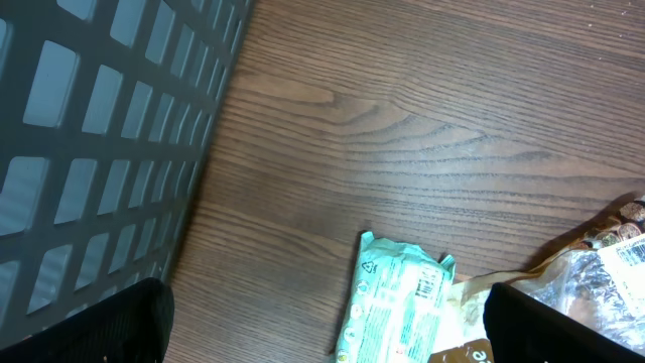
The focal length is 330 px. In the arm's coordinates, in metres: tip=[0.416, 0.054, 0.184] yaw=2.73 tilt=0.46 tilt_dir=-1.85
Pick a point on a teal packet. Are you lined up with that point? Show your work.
Teal packet: at (401, 282)
Spot straight below the gripper: (336, 221)
Error right in the image ≈ 0.053 m
Error up in the image ≈ -0.044 m
Image right, in the arm's axes = (cos(yaw), sin(yaw)) = (cos(2.73), sin(2.73)) = (-0.916, 0.400)
Image up, in the arm's axes = (-sin(yaw), cos(yaw)) = (-0.400, -0.916)
Move = error right × image right + error up × image up = 0.053 × (-0.916, 0.400) + (-0.044) × (-0.400, -0.916) = (-0.031, 0.062) m
Goal = tip + move = (0.416, 0.054) + (-0.031, 0.062) = (0.385, 0.116) m
Length of the move = √((-0.031)² + 0.062²) = 0.069 m
Lined up (within 0.02 m)? 0.069 ≥ 0.02, so no
